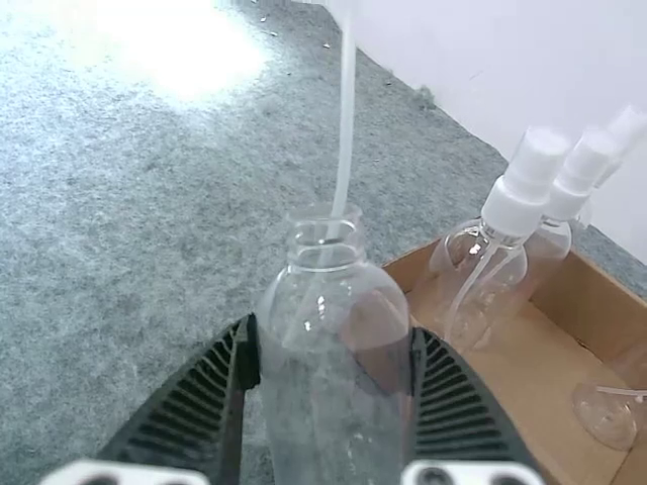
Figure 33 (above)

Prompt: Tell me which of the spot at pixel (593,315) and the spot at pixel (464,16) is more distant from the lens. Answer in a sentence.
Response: I'd go with the spot at pixel (464,16).

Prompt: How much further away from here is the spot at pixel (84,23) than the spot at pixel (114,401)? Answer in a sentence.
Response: That's about 24.3 cm.

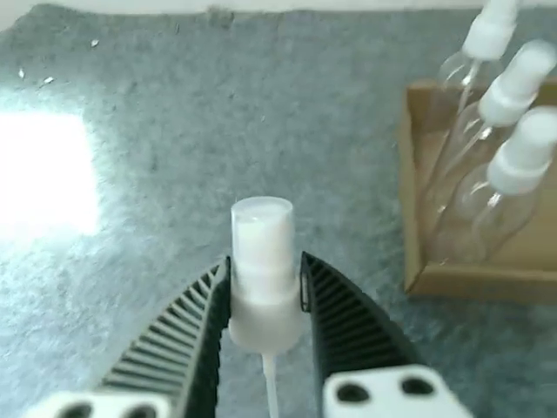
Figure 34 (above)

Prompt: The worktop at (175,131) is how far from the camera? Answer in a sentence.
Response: It's roughly 33.1 cm from the lens.

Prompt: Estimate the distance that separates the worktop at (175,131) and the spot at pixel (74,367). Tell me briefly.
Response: Roughly 19.3 cm in a straight line.

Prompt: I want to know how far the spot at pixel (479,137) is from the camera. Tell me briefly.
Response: Approximately 23.1 cm.

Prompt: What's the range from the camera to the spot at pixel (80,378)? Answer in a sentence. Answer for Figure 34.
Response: The depth is 26.8 cm.

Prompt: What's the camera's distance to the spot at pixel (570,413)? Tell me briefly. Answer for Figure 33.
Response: Depth: 26.8 cm.

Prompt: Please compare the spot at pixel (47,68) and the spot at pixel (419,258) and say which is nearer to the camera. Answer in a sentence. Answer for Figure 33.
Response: The spot at pixel (419,258) sits closer.

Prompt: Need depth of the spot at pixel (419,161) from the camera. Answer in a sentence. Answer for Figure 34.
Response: I'd estimate 30.9 cm.

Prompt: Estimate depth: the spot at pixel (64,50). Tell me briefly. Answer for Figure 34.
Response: 38.5 cm from the camera.

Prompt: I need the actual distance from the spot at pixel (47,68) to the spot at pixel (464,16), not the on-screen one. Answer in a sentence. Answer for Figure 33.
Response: It's about 39.6 cm.

